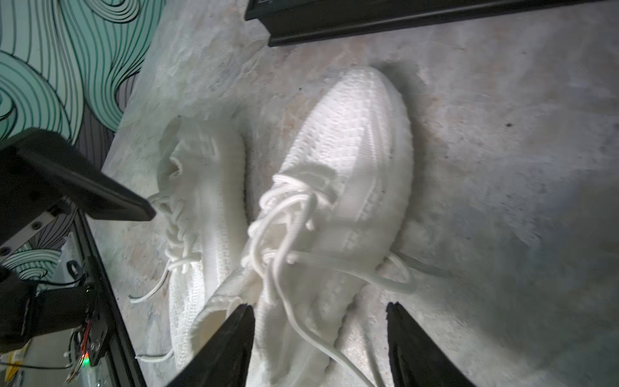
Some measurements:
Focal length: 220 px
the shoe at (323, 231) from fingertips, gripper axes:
right 4 millimeters; up 9 millimeters; forward 44 millimeters
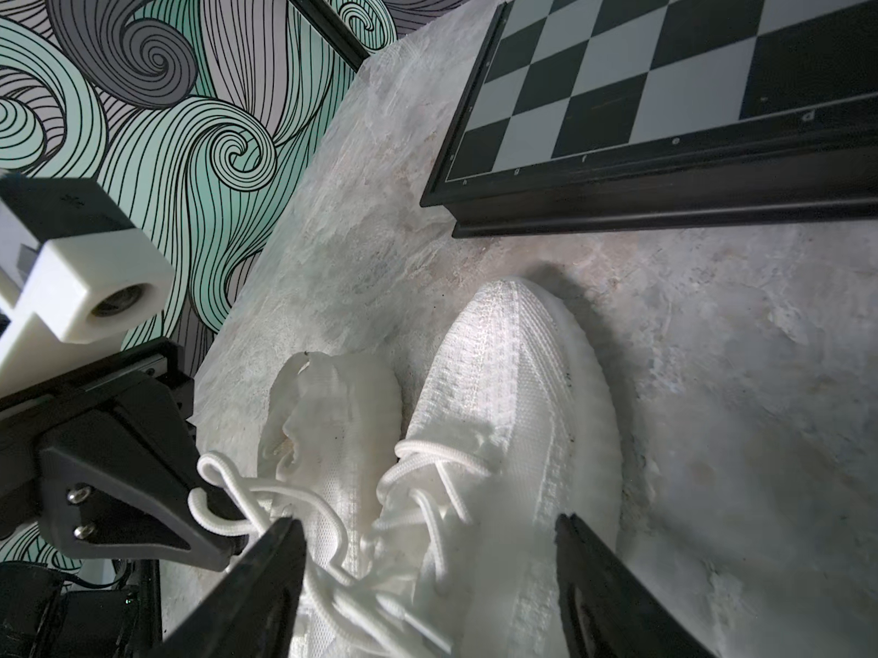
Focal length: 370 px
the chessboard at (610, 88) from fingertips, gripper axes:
right 86 millimeters; up 103 millimeters; forward 137 millimeters
